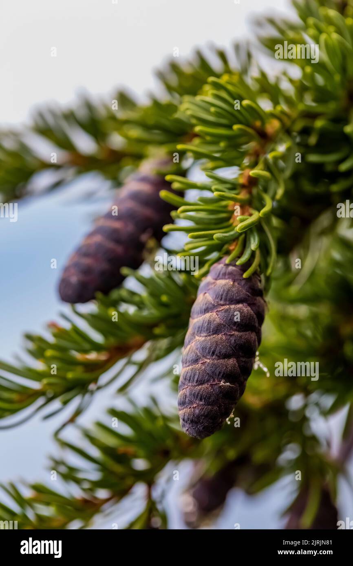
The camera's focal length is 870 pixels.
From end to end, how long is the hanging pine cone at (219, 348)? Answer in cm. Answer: Roughly 4.5 centimeters.
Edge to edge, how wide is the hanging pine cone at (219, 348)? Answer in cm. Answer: Roughly 1.8 centimeters.
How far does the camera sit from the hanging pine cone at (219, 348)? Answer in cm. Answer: Roughly 22.3 centimeters.
